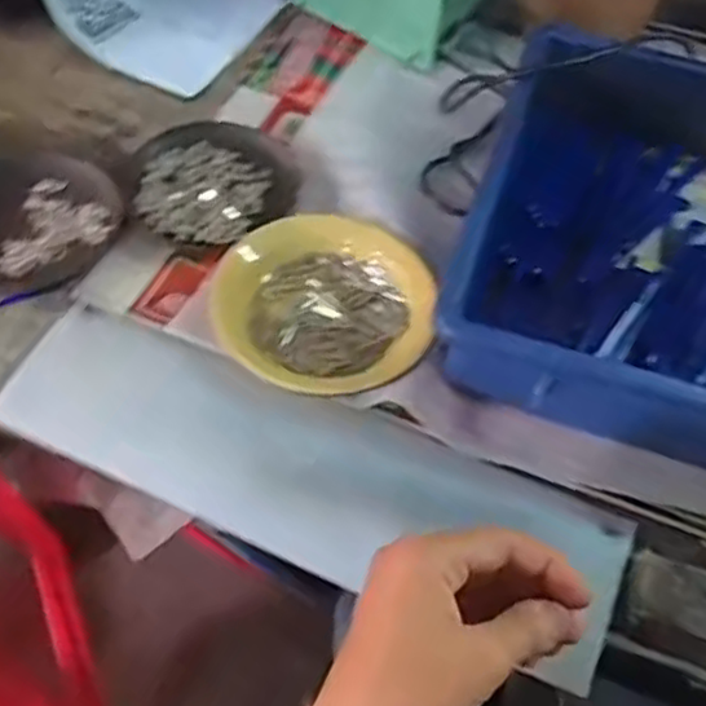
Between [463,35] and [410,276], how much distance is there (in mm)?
256

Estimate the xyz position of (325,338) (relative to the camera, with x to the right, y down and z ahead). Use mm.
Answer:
(-17, -9, 493)

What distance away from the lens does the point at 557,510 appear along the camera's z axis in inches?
17.58

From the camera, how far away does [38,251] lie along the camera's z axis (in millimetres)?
507

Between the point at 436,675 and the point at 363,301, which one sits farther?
the point at 363,301

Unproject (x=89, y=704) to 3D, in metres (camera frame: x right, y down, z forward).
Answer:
(-0.257, 0.342, 0.812)

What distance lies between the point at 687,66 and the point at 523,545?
37.1 cm

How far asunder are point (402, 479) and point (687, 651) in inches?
6.21

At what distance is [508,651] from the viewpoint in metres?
0.322

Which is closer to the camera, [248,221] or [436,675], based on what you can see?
[436,675]

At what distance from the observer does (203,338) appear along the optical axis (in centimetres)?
48.7

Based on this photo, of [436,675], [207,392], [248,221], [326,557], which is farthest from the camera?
[248,221]

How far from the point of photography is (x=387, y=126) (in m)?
0.591

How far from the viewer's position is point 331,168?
562 mm

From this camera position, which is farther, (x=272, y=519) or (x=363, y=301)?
(x=363, y=301)

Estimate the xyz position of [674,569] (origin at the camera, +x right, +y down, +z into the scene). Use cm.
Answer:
(16.0, 10.8, 42.0)

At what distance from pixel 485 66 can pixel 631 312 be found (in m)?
0.231

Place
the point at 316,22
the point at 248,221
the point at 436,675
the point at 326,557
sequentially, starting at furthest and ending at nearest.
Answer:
the point at 316,22, the point at 248,221, the point at 326,557, the point at 436,675

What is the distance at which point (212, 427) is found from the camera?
18.25 inches

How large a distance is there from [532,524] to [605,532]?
0.126ft

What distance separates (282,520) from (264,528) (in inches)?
0.41

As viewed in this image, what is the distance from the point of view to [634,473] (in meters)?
0.456

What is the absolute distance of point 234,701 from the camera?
0.940m
